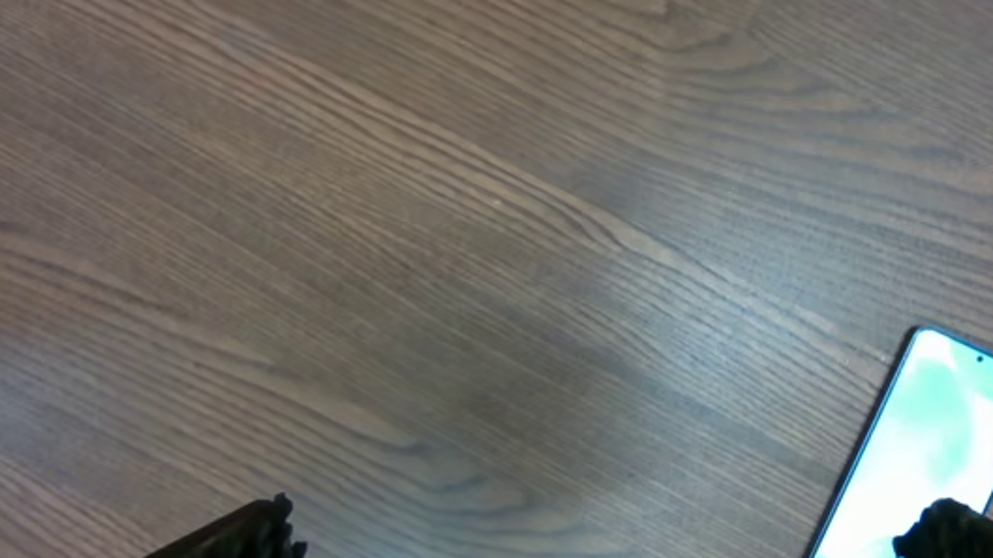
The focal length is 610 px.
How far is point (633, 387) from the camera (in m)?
0.341
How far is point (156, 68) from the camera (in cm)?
34.9
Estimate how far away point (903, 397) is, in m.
0.333
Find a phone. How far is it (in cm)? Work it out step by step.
Position in the image: (960, 401)
Opposite edges: (860, 451), (984, 510)
Size in the image = √((984 - 860)² + (510 - 451)²) = 137 px
Real size ≈ 7.4 cm
Depth = focal length · real size / size in the image = 610 · 7.4 / 137 = 32.9 cm
